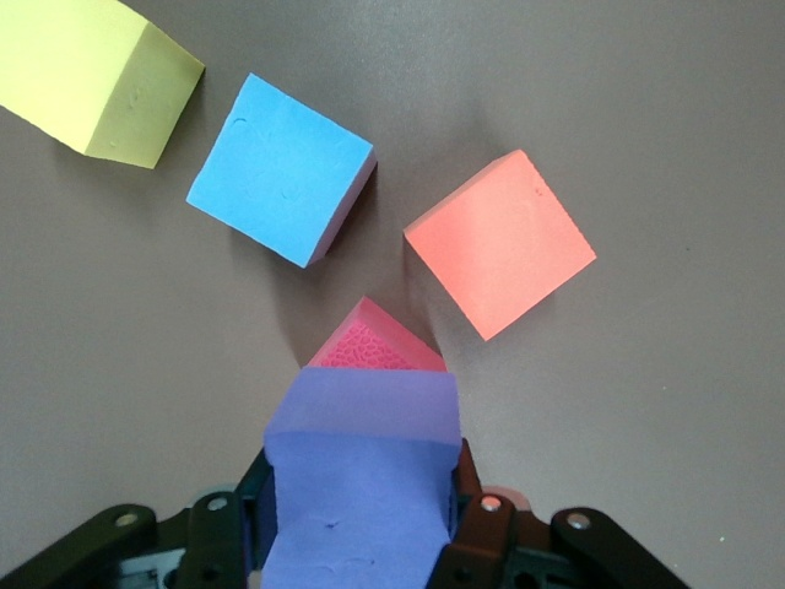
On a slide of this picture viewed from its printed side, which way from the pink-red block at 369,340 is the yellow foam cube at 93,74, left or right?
left
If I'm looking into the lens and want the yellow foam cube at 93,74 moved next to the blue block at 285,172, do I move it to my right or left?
left
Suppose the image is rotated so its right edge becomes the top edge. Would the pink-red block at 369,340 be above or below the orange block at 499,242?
below
